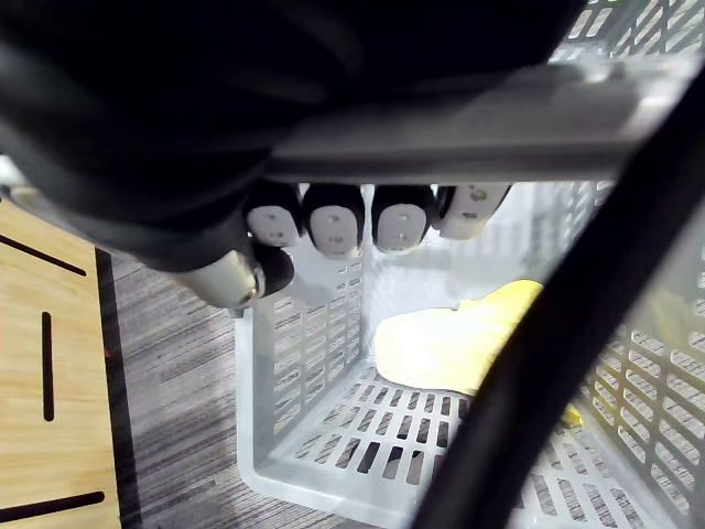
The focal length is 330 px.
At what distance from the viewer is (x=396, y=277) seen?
36.1 centimetres

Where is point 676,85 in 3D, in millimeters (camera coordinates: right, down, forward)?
(50, -29, 48)

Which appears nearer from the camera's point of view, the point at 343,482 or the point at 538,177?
the point at 538,177

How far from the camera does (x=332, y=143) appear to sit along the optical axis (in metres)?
0.066

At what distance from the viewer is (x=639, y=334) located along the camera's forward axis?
0.243 metres

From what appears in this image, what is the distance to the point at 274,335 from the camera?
20.8 cm

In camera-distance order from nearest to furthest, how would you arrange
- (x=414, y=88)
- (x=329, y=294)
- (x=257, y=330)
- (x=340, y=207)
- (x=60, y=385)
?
(x=414, y=88), (x=340, y=207), (x=257, y=330), (x=329, y=294), (x=60, y=385)

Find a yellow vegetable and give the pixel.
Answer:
(463, 343)

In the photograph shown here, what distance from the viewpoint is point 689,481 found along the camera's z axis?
0.190m

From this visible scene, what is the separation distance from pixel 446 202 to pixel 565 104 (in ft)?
0.119

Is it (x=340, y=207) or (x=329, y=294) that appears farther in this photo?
(x=329, y=294)

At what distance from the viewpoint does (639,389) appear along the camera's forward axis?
239 mm

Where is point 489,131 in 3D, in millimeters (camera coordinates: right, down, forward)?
(25, -25, 57)

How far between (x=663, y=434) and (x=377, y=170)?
28.0 centimetres

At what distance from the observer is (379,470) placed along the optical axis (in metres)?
0.222

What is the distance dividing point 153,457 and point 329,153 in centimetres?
82.2

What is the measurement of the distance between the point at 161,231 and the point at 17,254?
2.532ft

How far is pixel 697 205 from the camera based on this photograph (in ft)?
0.159
